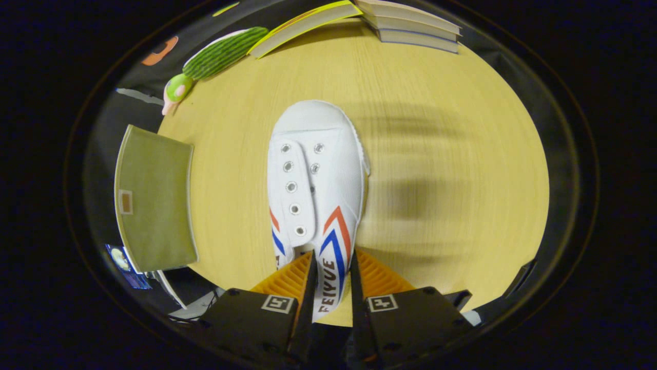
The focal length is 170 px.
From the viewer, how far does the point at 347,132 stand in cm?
12.7

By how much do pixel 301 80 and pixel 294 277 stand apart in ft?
0.905

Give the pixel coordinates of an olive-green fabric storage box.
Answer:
[154, 200]

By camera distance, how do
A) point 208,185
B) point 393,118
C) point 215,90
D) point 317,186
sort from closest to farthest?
point 317,186 → point 393,118 → point 208,185 → point 215,90

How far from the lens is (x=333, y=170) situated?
12.3 centimetres

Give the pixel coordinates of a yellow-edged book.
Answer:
(303, 25)

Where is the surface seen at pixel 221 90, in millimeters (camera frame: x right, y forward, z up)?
(-268, 257, 267)

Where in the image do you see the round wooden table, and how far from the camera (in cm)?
(451,154), 13.3 cm

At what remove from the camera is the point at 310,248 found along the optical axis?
0.132m

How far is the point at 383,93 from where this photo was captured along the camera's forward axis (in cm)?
16.3

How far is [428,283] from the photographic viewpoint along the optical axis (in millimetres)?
117

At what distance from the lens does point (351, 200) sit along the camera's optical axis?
124mm

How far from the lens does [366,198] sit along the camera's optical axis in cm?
15.0

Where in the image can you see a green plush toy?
(215, 59)

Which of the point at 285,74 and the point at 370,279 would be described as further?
the point at 285,74

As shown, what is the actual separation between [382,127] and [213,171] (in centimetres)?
25.5

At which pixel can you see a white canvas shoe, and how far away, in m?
(315,169), 0.128 m

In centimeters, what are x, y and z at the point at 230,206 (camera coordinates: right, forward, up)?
(-14.3, 19.7, -3.1)

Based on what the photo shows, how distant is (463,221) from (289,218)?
0.532 ft

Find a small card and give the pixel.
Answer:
[125, 267]

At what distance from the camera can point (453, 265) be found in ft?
0.371

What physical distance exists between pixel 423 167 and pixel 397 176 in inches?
1.11

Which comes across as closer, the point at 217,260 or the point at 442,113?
the point at 442,113
